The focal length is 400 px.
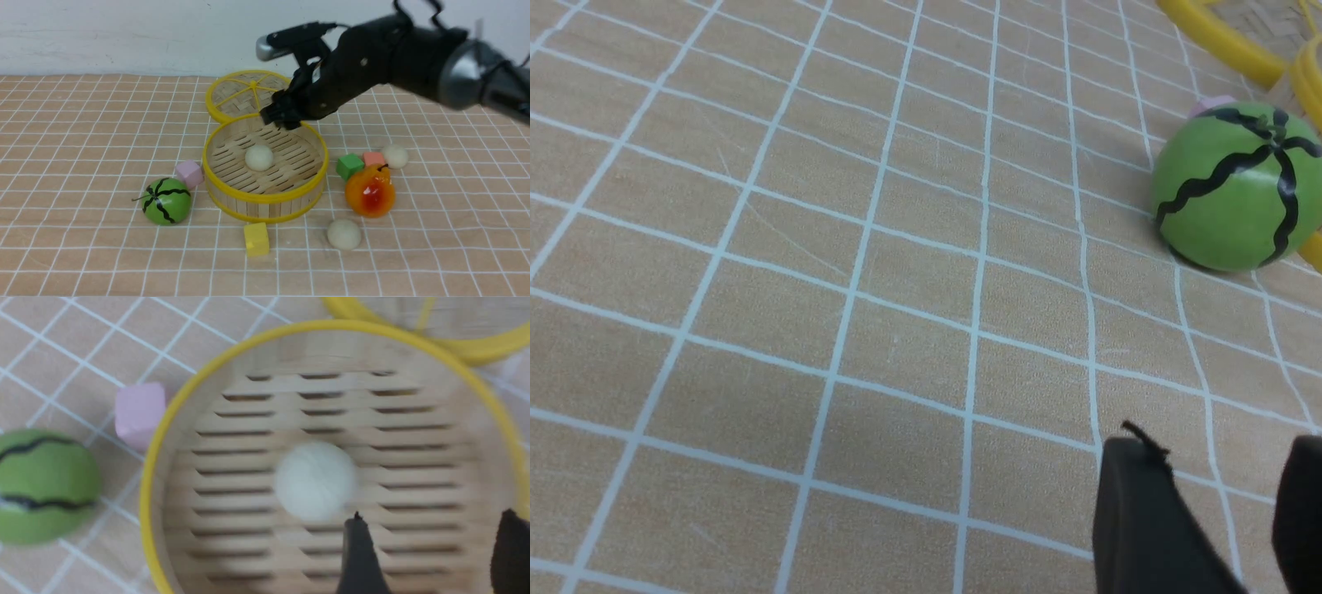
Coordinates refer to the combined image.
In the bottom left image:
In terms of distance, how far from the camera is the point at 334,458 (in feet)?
0.759

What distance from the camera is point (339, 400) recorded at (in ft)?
0.908

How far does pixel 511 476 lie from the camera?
22.8 centimetres

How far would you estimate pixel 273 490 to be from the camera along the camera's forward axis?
0.264 m

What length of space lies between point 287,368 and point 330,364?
0.102 feet

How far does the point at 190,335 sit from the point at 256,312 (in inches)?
2.30

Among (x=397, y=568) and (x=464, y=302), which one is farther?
(x=464, y=302)

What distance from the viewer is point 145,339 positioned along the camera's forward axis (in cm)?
33.4

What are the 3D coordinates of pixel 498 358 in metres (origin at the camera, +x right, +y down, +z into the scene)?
(0.182, -0.068, 0.310)

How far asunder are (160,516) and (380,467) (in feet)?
0.472

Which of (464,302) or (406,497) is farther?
(464,302)

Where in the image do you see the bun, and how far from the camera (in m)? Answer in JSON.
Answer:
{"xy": [315, 481], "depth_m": 0.226}

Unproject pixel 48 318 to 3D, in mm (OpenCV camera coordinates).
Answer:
(-182, -107, 344)

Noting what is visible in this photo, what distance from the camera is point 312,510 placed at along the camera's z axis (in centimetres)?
23.0

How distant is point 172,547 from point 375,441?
0.149 m

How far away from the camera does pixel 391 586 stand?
0.243 m

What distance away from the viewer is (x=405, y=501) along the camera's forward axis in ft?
0.838

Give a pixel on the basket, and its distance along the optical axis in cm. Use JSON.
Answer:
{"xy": [158, 462], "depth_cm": 23.6}
